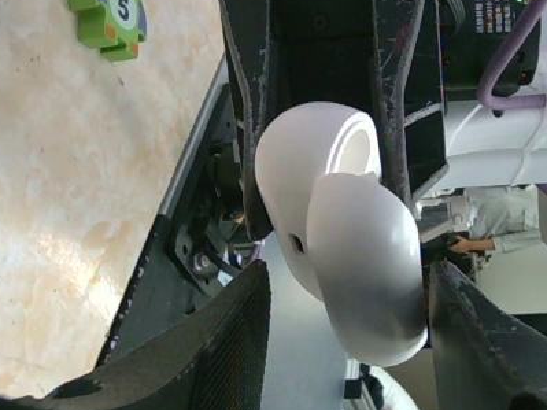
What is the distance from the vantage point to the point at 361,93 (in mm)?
205

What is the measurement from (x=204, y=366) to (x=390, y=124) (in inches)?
3.63

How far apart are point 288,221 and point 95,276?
26.4 cm

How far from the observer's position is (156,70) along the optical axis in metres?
0.45

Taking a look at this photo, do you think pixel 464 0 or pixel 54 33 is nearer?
pixel 464 0

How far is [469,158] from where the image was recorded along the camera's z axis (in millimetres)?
407

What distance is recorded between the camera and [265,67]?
0.17 m

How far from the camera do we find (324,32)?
0.20m

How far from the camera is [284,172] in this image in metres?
0.13

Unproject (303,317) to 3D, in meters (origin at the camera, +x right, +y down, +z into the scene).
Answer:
(0.038, 0.135, 0.718)

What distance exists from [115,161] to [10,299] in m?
0.12

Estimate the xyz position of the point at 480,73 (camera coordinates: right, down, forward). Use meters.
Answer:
(0.103, -0.065, 0.283)

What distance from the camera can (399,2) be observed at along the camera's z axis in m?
0.18

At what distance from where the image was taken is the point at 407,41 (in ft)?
0.56

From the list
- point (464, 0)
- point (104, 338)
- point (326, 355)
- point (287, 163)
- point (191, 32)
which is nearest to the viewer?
point (287, 163)

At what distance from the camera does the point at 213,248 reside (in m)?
0.49

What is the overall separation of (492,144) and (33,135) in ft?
0.89

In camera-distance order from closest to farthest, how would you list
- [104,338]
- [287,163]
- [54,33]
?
[287,163] → [54,33] → [104,338]

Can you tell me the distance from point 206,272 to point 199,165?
0.09 meters

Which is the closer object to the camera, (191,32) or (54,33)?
(54,33)

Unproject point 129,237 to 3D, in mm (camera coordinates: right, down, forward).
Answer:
(-93, 22, 405)

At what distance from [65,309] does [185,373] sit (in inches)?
11.20

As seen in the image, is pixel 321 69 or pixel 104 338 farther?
pixel 104 338
